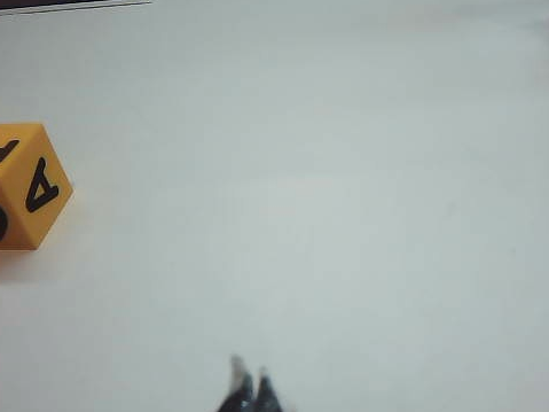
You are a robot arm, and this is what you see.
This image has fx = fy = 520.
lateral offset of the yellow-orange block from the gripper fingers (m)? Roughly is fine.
0.14 metres to the left
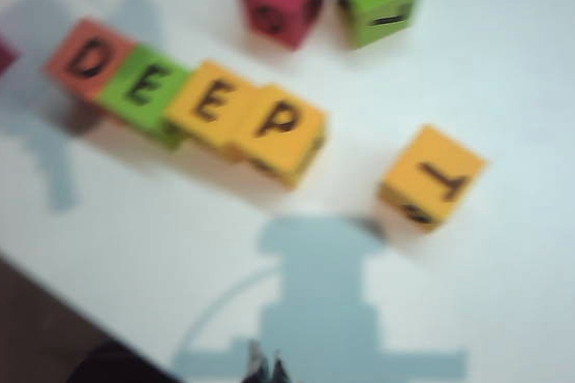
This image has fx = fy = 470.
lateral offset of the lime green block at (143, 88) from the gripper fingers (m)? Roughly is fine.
0.12 metres to the left
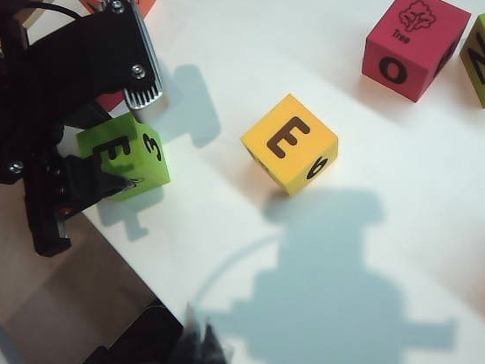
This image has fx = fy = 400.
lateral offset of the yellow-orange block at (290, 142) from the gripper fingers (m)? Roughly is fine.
0.04 metres to the right
